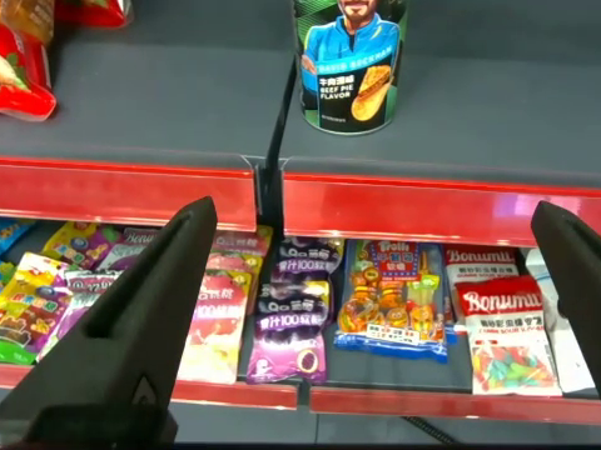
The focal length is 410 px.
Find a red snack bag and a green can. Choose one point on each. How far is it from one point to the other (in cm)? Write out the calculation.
Red snack bag: pixel (501, 301), depth ≈ 60.3 cm
Green can: pixel (351, 30), depth ≈ 21.3 cm
Offset in the image plane ≈ 30.7 cm
Depth offset = 60.3 - 21.3 = 39.0 cm
Straight-line distance = sqrt(offset in the image plane^2 + depth offset^2) = sqrt(30.7^2 + 39.0^2) = 49.6 cm
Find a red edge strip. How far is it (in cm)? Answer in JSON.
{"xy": [334, 400], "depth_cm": 57.0}
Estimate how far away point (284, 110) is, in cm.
28.7
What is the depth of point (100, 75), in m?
0.309
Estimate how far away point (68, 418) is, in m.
0.063
